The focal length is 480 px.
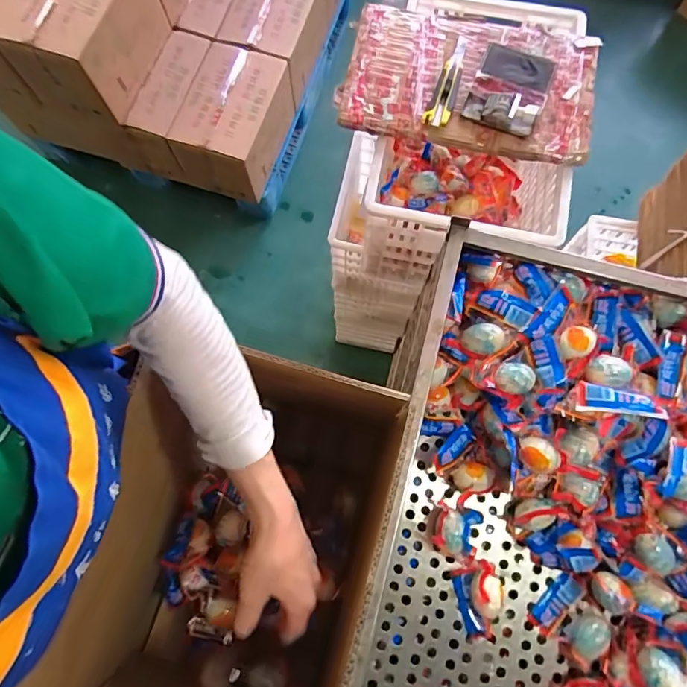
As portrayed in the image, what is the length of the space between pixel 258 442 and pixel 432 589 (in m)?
0.374

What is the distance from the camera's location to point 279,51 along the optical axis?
1631 mm

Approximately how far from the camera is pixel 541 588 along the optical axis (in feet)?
2.070

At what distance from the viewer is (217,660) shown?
2.064ft

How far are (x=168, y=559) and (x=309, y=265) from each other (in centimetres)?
125.1

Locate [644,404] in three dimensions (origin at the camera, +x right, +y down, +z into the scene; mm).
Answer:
(358, 72, 570)

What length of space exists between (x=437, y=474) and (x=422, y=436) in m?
0.055

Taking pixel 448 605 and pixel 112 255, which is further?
pixel 448 605

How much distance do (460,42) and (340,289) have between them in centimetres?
62.8

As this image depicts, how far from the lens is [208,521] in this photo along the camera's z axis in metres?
0.684

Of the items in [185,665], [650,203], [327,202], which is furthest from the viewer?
[327,202]

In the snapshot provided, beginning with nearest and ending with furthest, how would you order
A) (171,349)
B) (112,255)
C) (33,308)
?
1. (33,308)
2. (112,255)
3. (171,349)

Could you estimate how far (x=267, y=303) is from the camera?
171.0cm

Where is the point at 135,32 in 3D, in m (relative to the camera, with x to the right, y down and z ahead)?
(-0.599, -0.895, 1.377)

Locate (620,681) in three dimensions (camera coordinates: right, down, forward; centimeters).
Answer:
(32.4, 39.6, 56.0)

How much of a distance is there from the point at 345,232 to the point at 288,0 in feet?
3.115

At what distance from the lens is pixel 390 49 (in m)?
0.785

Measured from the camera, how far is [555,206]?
0.753 m

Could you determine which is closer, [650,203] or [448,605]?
[448,605]

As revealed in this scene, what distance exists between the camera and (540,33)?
2.603ft

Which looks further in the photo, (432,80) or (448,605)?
(432,80)

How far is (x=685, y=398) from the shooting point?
0.599 metres

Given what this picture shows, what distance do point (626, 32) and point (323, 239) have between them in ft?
5.336
